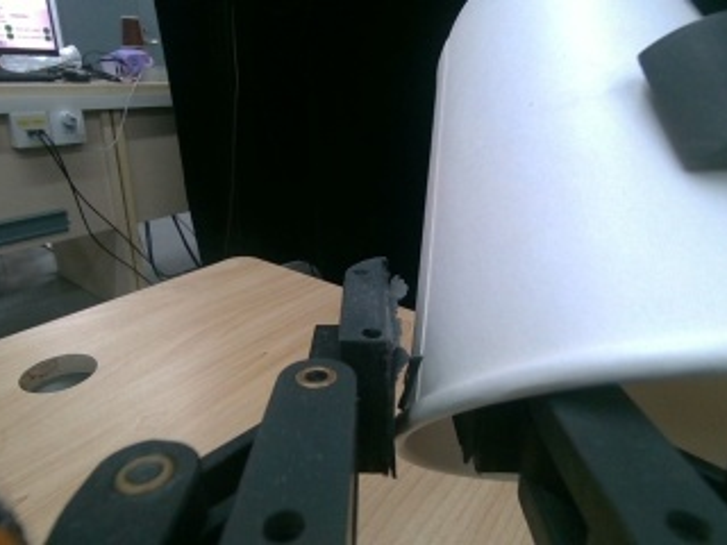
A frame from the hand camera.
The photo places the surface at <414, 391> at a depth of 0.082 m.
The z-distance from the camera to the surface at <400, 55> is 1.122 m.
From the viewpoint of this photo, the surface at <151, 344> is 0.395 m away.
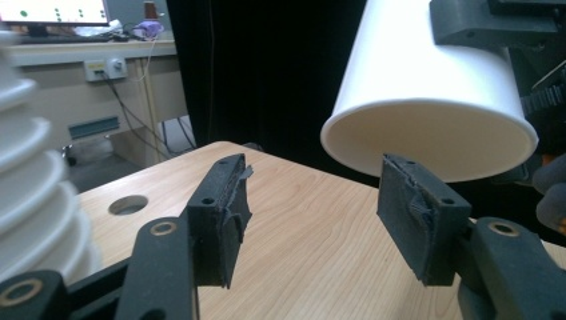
The photo places the surface at <139, 52> at a depth of 1.365 m.
The z-distance from the camera to the surface at <35, 179> is 0.085 m.
From the viewpoint of this photo, the surface at <240, 218> is 0.086 m away.
